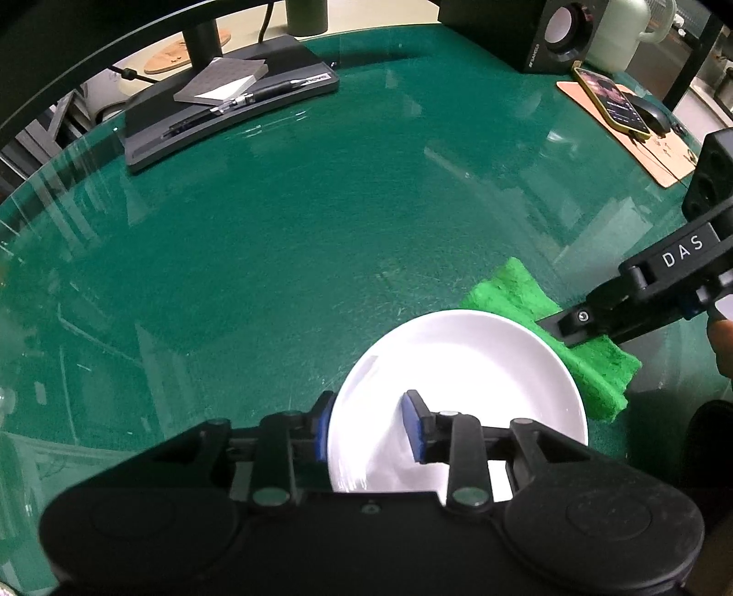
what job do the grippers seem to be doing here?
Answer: they seem to be wiping a white dish with a green cloth.
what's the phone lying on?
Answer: the phone is on a flat tan pad.
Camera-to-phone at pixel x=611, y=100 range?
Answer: 319 millimetres
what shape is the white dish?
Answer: round
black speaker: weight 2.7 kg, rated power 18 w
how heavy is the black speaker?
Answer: 2.7 kg
